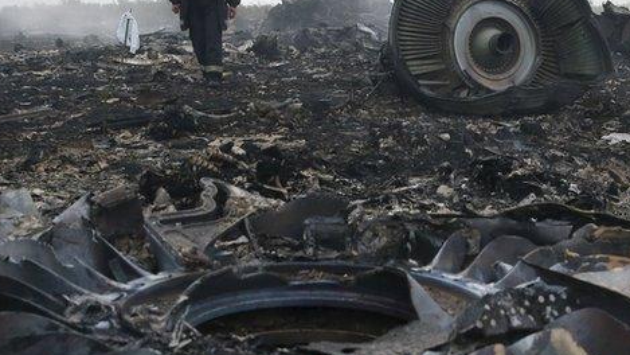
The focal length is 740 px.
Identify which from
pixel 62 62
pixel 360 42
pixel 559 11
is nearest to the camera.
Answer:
pixel 559 11

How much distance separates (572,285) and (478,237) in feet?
3.85

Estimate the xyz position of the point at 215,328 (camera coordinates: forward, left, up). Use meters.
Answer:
(2.32, 0.31, -0.48)

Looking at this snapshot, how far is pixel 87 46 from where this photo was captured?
1856 centimetres

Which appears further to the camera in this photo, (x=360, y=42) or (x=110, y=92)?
(x=360, y=42)

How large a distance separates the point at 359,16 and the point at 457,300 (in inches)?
920

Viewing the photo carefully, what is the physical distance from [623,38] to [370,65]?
15.0ft

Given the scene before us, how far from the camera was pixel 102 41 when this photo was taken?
2158cm

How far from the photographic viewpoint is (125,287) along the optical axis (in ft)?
7.90

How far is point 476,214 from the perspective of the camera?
3262 millimetres

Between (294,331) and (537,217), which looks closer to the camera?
(294,331)

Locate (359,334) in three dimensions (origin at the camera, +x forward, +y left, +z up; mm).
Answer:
(2419, -148, -523)

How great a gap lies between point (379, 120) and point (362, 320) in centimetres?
571

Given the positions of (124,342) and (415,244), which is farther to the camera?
(415,244)

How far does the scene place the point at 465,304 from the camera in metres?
2.32

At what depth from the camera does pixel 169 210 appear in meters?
4.10

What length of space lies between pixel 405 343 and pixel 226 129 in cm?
579

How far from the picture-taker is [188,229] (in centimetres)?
357

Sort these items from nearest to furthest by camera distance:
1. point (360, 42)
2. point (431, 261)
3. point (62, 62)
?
1. point (431, 261)
2. point (62, 62)
3. point (360, 42)

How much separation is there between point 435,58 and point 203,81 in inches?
142

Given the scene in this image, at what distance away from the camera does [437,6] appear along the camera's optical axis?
854cm

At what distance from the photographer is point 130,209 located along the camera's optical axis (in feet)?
10.9

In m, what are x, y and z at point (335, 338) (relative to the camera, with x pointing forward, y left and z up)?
(2.42, -0.07, -0.54)
